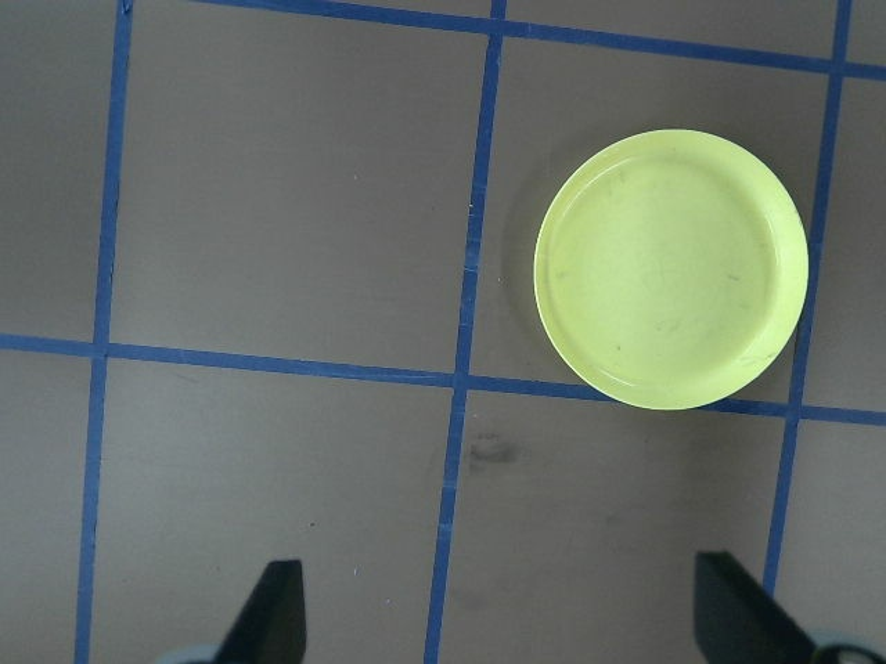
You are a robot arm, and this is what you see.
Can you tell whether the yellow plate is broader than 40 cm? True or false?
False.
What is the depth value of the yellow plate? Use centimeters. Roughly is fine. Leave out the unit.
44
